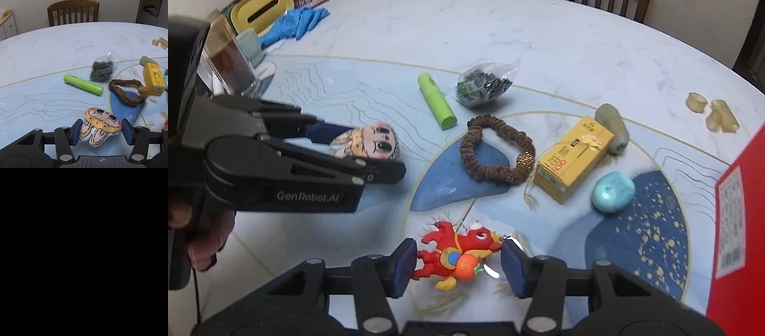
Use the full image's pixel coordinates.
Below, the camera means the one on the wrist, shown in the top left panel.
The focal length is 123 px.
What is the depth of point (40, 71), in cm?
25.9
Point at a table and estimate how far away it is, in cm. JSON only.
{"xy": [38, 52], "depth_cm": 30.8}
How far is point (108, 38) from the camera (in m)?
0.386
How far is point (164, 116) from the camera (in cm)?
21.2
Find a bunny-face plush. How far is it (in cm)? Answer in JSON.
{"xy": [101, 127], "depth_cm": 12.7}
